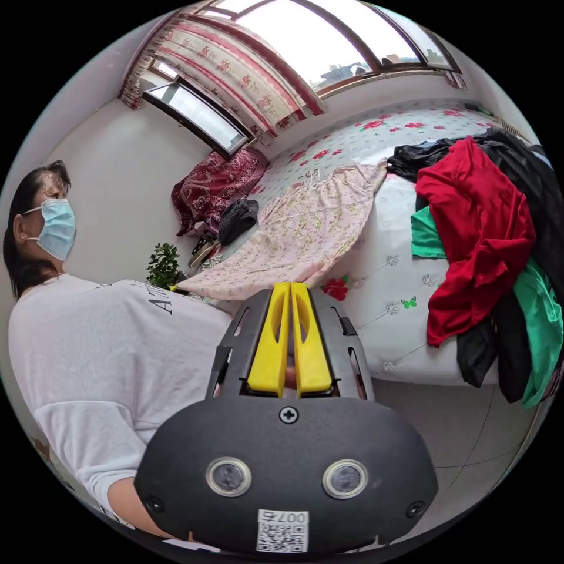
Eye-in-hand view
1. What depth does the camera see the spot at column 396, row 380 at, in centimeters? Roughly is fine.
27 cm
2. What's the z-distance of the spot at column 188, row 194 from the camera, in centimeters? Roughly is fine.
121 cm
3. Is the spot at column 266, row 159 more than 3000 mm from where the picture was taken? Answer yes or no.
no
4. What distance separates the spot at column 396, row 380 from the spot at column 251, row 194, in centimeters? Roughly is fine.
163 cm
